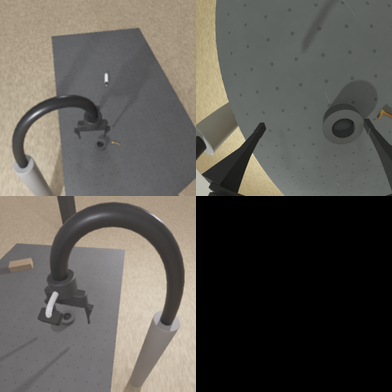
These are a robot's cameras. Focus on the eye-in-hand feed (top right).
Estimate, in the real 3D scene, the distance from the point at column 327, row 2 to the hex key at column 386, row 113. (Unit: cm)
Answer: 17.5 centimetres
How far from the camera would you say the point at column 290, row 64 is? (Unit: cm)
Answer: 14.8 centimetres
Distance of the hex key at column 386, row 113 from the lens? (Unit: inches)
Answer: 5.3 inches
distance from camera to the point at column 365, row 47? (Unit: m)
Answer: 0.118 metres
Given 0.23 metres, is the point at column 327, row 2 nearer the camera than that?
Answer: yep
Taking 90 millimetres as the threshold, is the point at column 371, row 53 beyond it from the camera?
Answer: yep
